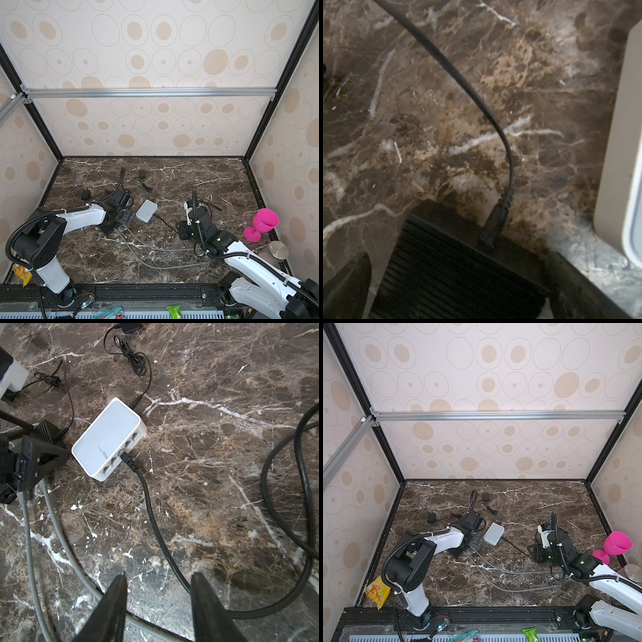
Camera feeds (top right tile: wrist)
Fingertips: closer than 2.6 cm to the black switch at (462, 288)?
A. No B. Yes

B. Yes

